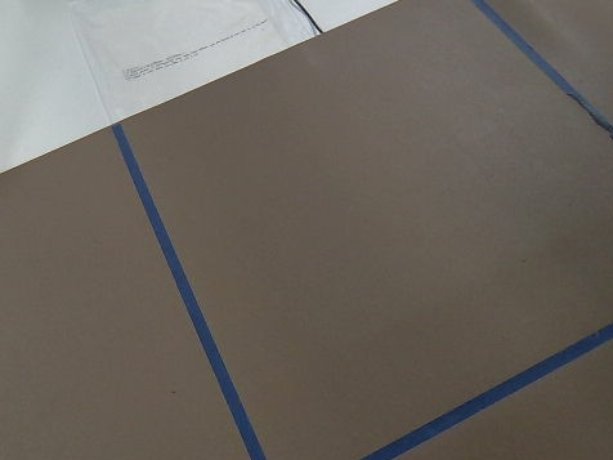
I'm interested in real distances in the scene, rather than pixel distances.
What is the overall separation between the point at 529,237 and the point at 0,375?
1.478 ft

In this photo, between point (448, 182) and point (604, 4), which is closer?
point (448, 182)

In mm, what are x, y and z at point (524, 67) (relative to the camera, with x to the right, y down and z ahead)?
(214, -159, 597)

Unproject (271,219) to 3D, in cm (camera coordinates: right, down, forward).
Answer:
(-3.2, -0.9, 53.4)

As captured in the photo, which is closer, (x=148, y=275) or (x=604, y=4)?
(x=148, y=275)

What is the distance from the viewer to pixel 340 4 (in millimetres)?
818

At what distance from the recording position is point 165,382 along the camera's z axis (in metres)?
0.467

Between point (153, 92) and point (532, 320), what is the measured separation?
53.9cm

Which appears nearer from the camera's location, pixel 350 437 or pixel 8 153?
pixel 350 437

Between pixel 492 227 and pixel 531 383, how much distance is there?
5.24 inches

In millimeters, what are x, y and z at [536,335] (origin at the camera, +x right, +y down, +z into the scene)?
(175, 81, 461)

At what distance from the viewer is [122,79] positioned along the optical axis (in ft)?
2.585

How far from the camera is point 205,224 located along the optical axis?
53.7cm

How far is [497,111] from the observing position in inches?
22.54

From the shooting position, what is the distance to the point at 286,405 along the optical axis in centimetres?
45.0

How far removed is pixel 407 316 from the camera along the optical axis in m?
0.477

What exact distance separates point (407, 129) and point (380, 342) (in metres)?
0.213

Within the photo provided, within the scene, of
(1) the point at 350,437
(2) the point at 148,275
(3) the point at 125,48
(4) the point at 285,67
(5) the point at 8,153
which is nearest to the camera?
(1) the point at 350,437

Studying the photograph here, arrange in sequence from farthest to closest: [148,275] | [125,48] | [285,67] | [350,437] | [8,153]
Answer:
[125,48] > [8,153] > [285,67] > [148,275] > [350,437]

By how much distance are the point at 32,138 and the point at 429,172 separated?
50.8 centimetres

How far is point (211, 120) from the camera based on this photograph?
599 millimetres

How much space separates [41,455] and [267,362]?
184 mm

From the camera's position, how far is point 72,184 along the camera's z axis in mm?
573
